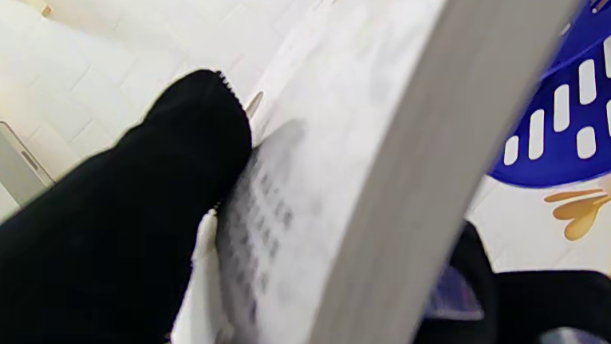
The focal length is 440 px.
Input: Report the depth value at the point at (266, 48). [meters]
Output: 0.604 meters
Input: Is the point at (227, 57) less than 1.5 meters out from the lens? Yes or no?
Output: yes
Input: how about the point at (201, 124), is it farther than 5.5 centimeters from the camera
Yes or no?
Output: yes
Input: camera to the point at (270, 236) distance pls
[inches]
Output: 2.6 inches
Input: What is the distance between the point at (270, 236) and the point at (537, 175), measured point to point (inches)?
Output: 9.8 inches
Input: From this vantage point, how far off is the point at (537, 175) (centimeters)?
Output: 26.2 centimeters
